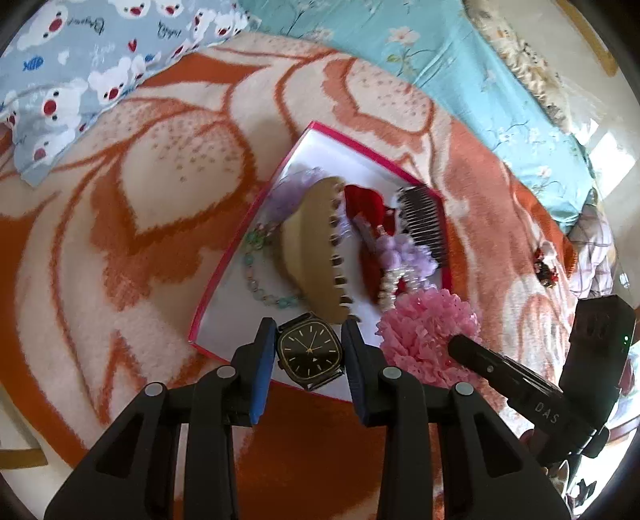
Would the black-faced square watch at <310, 353> go between two walls 52 millimetres apart? Answer in JSON.
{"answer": true}
Can you measure the red pouch at <364, 204> to the red box at <236, 256>? [mm] Answer in JSON.
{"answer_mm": 138}
I'm wondering how far the black comb at <423, 220> is from the black-faced square watch at <310, 353>. [mm] Answer in JSON.
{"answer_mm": 229}
Depth reading at the black comb at <423, 220>? [mm] Answer in JSON.
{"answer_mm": 268}
